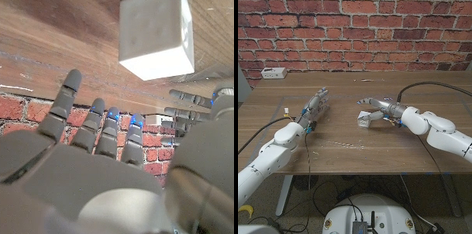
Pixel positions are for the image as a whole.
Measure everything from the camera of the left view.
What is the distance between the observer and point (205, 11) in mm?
159

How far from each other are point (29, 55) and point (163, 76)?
0.673 feet

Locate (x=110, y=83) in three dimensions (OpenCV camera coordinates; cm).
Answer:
(-1.4, -6.9, 38.1)

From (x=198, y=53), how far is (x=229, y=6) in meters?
0.087

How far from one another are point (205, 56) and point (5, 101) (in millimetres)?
499

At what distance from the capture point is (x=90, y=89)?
43.5cm

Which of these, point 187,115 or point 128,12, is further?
point 187,115

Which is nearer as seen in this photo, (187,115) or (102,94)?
(187,115)

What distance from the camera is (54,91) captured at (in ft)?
1.500

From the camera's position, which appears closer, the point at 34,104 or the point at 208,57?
the point at 208,57

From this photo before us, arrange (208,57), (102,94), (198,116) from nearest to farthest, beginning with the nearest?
(208,57)
(198,116)
(102,94)

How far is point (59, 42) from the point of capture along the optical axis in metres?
0.221

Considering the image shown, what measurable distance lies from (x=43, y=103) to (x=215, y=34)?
1.633 ft

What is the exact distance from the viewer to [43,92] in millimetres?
477

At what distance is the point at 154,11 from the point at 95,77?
22.7 centimetres

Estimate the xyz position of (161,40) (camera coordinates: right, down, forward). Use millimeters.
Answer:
(34, -53, 128)

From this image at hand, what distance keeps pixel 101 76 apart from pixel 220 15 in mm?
219

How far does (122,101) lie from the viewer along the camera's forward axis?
553 millimetres

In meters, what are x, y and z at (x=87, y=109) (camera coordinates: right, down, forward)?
(-0.112, -0.026, 0.655)

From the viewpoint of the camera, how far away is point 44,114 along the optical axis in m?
0.551

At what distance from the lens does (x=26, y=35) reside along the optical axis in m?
0.208

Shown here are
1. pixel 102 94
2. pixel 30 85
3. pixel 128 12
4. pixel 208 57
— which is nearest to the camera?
pixel 128 12

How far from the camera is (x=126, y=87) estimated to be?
40.8 centimetres
